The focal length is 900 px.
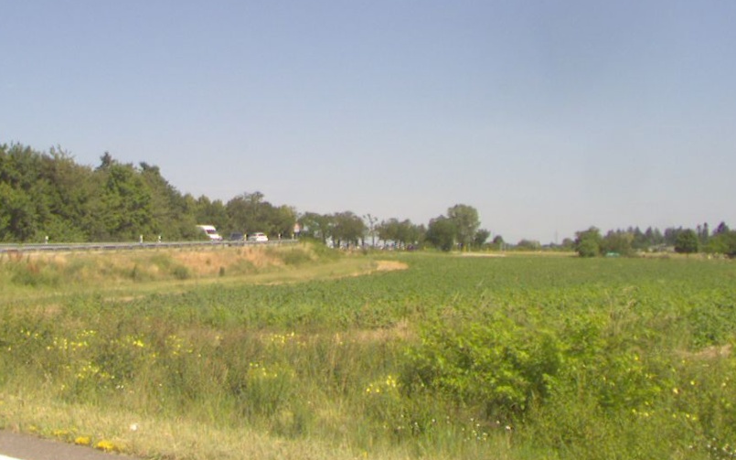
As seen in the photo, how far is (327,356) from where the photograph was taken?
35.5ft

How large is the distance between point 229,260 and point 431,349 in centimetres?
6674

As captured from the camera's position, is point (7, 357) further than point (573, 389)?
Yes

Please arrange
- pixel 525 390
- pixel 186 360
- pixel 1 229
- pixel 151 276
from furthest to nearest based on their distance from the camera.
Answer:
pixel 1 229 → pixel 151 276 → pixel 186 360 → pixel 525 390

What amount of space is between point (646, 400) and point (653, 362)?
5.08 ft

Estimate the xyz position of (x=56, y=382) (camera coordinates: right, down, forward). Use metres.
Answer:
(-3.82, 1.82, 10.56)

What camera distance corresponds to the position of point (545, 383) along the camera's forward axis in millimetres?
8687

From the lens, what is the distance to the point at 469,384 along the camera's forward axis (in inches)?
353

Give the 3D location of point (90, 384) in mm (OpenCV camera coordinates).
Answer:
(-2969, 1620, 9342)

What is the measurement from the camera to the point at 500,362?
893 centimetres

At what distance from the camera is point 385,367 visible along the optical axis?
35.7 ft

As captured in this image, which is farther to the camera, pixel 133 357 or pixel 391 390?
pixel 133 357

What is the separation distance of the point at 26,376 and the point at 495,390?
5194 mm

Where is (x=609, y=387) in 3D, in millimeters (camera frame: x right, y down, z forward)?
(2250, 1463, 9419)

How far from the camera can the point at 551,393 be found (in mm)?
8717

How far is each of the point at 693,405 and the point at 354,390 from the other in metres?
3.17

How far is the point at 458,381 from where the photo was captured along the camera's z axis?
9180 mm

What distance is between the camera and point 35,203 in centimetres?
7532

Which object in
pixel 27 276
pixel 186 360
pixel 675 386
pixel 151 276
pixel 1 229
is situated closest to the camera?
pixel 675 386

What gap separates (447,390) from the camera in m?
9.53

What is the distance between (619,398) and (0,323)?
29.8 ft

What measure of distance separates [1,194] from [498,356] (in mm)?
66577

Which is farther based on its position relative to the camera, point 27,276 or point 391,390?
point 27,276
